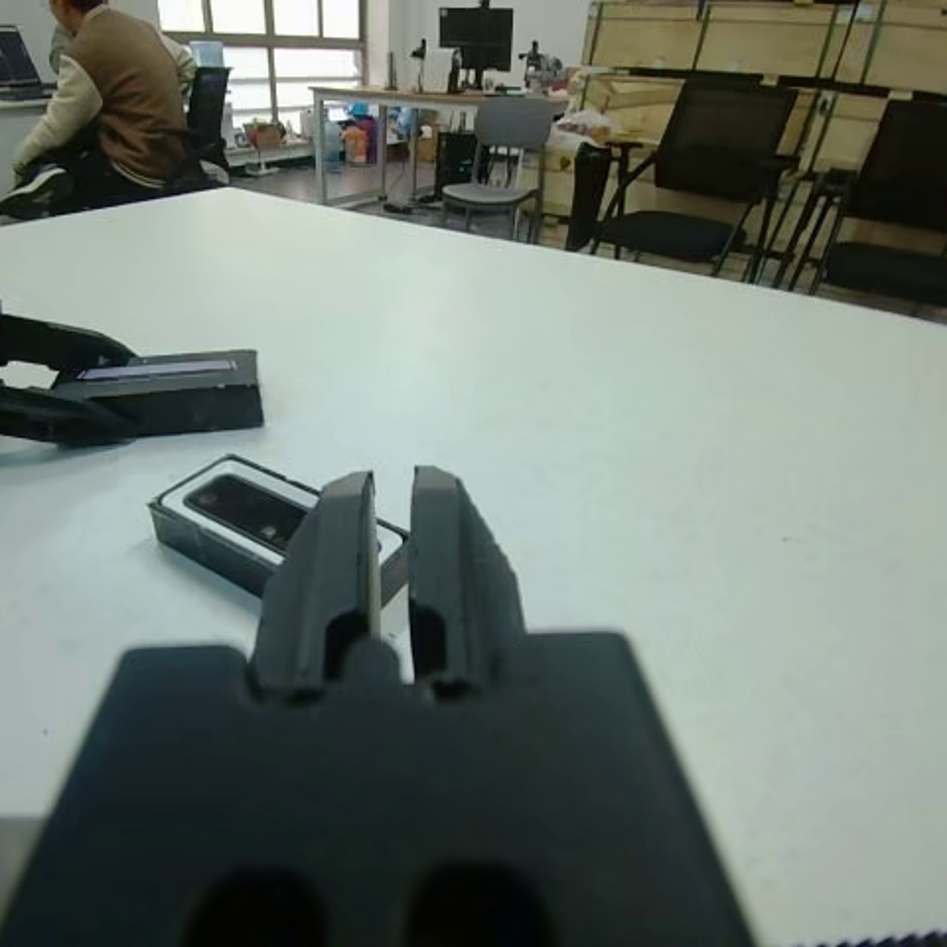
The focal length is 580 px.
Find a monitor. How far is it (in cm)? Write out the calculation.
Pixel: (478, 30)
Edge pixels: (440, 39), (511, 39)
Apparent size = 511 - 440 = 71 px
True size ≈ 42.6 cm
Distance from the camera = focal length * true size / apparent size = 580 * 42.6 / 71 = 348.0 cm
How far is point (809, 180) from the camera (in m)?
2.12
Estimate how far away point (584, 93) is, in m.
2.76
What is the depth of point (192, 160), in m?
2.18
